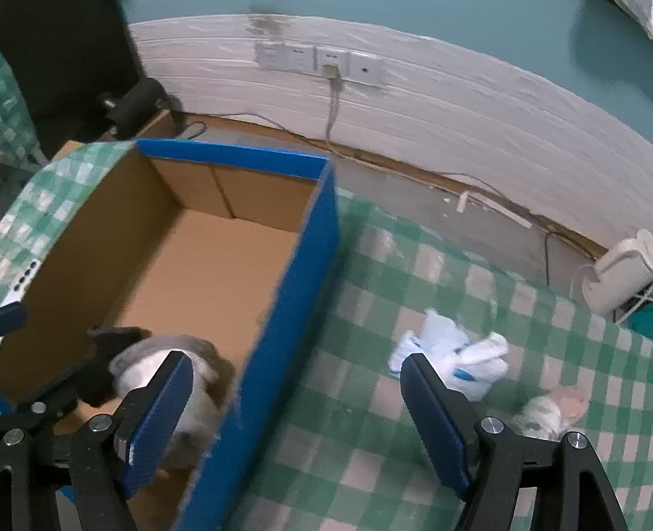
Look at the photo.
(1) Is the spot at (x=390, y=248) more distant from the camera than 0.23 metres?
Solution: Yes.
